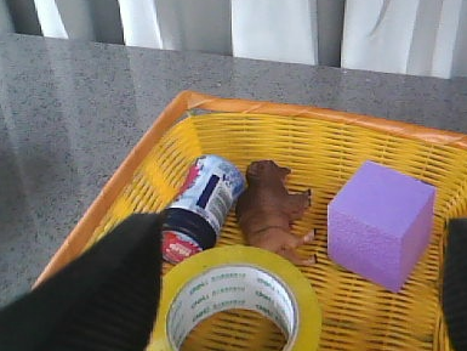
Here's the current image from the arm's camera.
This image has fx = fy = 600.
The real-world width of the small can is close to 3.9 centimeters.
The camera's distance to the small can comes out to 46.5 centimeters.
From one end to the other, the small can is roughly 8.9 centimeters.
